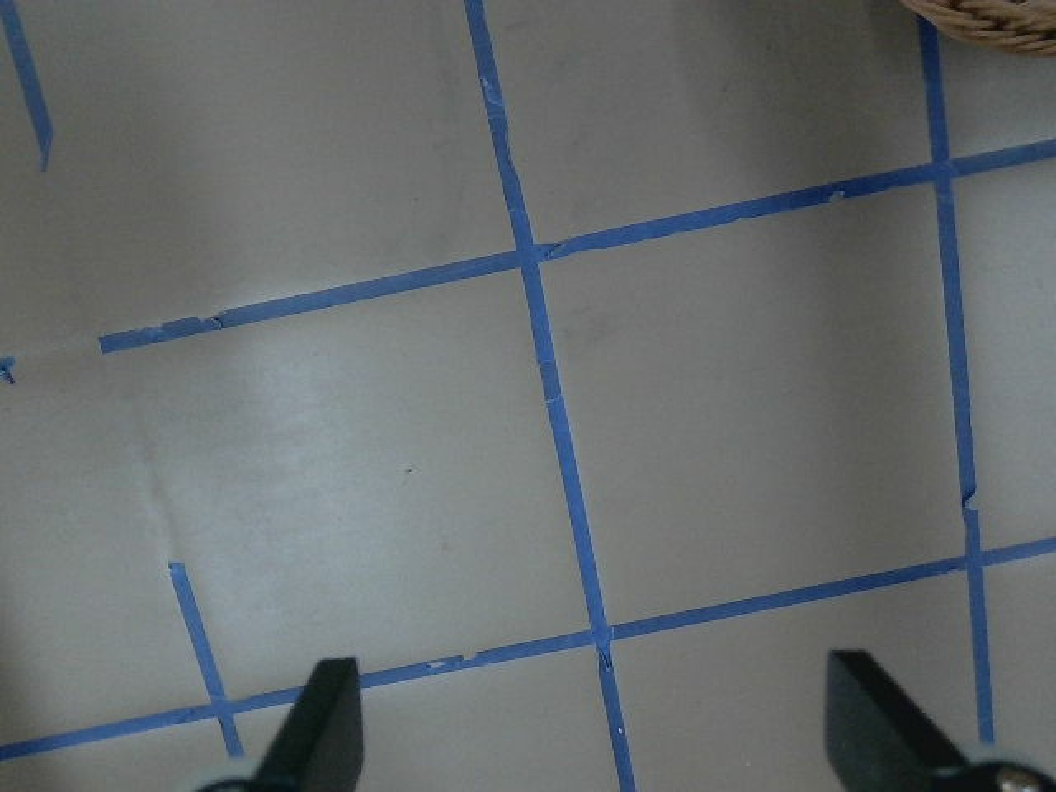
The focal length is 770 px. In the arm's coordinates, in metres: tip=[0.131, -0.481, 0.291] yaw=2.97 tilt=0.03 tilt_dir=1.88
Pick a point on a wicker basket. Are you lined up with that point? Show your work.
Wicker basket: pixel (1013, 25)
Spot straight below the gripper: (545, 424)
Offset right in the image ≈ 0.212 m
Offset up in the image ≈ 0.191 m
Image right, in the arm's axes = (cos(yaw), sin(yaw)) = (cos(2.97), sin(2.97)) = (-0.985, 0.171)
Image up, in the arm's axes = (-sin(yaw), cos(yaw)) = (-0.171, -0.985)
Move = offset right × image right + offset up × image up = 0.212 × (-0.985, 0.171) + 0.191 × (-0.171, -0.985) = (-0.241, -0.152) m
New position = tip + move = (0.131, -0.481) + (-0.241, -0.152) = (-0.110, -0.633) m
Length of the move = √((-0.241)² + (-0.152)²) = 0.285 m
Lined up (within 0.02 m)? 0.285 ≥ 0.02, so no
